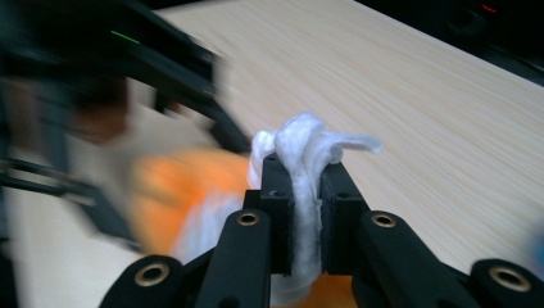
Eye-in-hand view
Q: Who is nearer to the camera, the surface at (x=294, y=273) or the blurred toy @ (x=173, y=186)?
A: surface at (x=294, y=273)
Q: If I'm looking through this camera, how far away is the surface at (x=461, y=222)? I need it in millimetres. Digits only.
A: 233
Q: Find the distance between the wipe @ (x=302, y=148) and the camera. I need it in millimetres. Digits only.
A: 91
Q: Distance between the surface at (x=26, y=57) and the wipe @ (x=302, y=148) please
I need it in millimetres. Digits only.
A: 124
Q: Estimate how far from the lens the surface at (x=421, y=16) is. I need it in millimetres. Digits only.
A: 1404
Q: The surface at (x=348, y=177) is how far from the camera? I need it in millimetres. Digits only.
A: 86
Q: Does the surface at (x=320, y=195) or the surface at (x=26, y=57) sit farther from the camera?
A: surface at (x=26, y=57)
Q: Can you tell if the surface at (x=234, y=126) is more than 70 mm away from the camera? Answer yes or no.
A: yes
